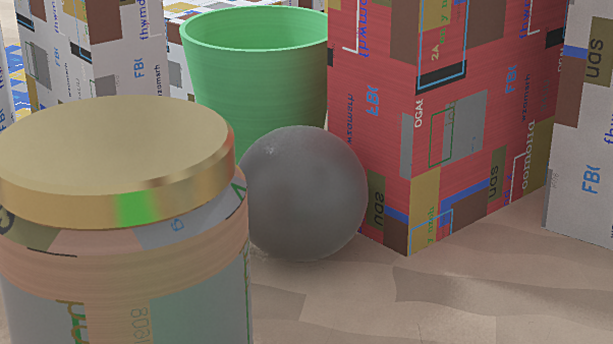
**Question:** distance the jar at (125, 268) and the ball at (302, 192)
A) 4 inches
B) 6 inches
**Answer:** B)

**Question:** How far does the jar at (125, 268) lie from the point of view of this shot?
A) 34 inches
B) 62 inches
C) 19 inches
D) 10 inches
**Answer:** D)

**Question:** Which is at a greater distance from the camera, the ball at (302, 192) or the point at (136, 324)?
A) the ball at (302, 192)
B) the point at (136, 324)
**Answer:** A)

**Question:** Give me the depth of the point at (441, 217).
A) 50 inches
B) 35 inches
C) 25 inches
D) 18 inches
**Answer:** D)

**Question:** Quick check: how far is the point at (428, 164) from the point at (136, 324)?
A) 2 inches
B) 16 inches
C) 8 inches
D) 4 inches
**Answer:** C)

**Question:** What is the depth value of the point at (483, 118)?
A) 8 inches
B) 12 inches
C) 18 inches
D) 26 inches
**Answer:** C)

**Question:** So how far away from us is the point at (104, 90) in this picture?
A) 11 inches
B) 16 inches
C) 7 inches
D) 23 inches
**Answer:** B)

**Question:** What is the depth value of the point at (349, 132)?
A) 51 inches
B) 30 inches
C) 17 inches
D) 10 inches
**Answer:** C)

